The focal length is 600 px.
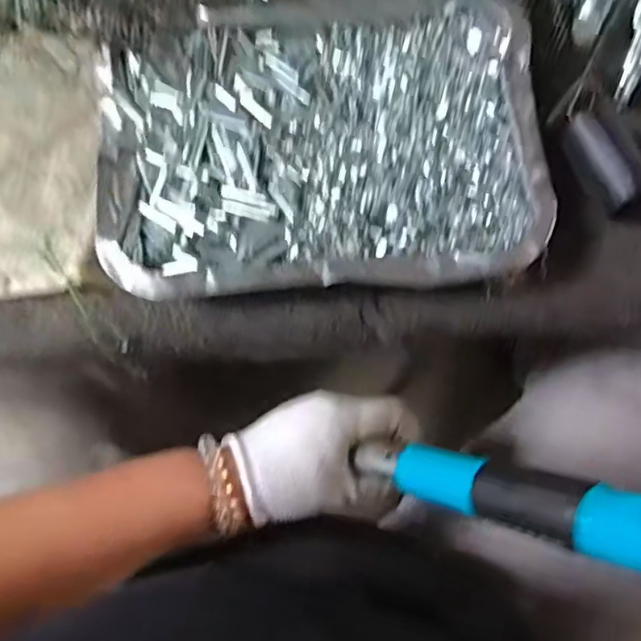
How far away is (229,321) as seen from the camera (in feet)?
1.166

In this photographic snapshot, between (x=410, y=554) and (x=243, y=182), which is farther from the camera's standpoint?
(x=410, y=554)

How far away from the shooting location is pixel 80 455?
463mm

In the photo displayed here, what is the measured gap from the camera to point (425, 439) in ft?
2.958

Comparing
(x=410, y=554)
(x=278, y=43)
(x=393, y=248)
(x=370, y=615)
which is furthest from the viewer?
(x=410, y=554)

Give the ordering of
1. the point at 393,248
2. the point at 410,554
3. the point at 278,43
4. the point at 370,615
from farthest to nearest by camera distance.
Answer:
the point at 410,554 > the point at 278,43 > the point at 393,248 > the point at 370,615

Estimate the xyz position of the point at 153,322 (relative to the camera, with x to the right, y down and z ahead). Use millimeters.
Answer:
(-94, 3, 358)

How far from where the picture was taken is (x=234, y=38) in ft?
1.268

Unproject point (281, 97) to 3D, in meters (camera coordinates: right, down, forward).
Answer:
(-0.021, -0.132, 0.380)

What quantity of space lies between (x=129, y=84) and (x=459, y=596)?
1.242ft

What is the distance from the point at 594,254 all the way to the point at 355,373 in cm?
58.1

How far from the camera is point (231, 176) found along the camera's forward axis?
363 millimetres

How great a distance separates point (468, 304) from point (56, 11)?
1.001ft

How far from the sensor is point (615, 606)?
388 mm

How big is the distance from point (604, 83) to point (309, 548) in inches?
14.22

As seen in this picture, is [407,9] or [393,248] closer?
[393,248]

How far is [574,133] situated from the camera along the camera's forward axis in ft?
1.185

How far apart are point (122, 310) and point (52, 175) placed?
99mm

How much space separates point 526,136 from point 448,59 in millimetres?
72

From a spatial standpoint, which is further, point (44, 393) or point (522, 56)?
point (44, 393)

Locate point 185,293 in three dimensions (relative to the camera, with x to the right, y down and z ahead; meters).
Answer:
(-0.072, -0.013, 0.339)

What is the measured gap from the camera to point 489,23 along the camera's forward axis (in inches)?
14.93

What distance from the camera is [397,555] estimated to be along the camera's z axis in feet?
1.433
